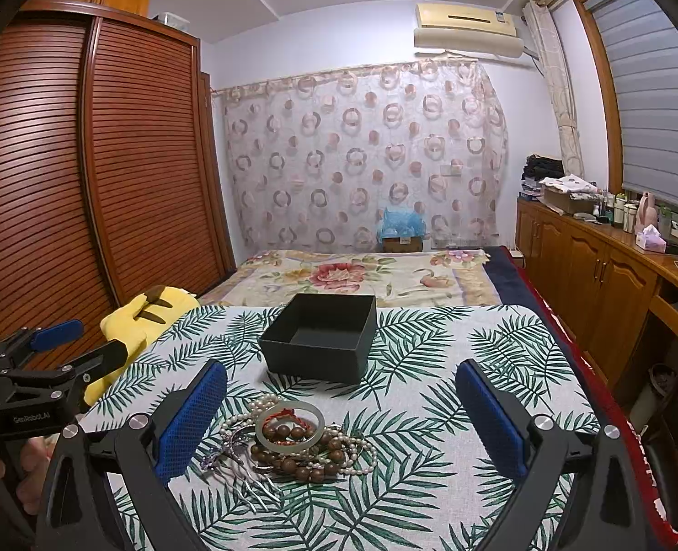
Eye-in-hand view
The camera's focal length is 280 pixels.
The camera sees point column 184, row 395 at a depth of 0.08m.
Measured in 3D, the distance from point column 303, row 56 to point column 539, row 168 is 2.04m.
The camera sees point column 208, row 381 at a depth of 0.09m.
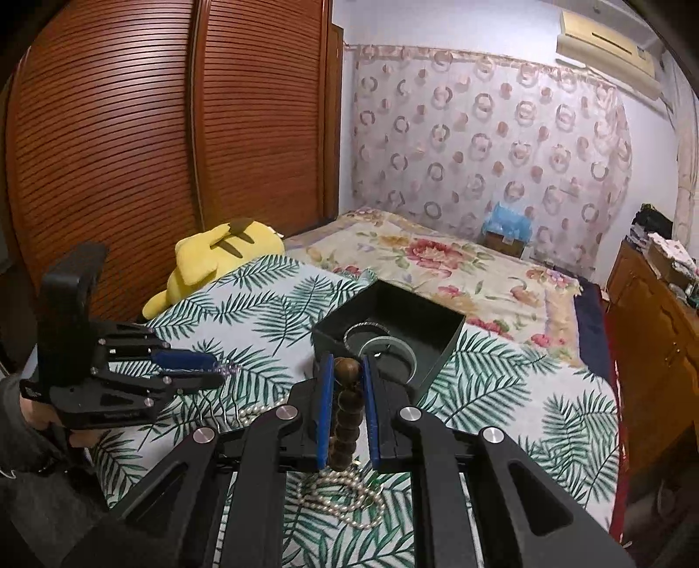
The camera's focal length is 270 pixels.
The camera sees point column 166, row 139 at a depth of 0.64m.
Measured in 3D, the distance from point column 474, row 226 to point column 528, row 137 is 0.85m.
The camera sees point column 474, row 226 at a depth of 1.91m.
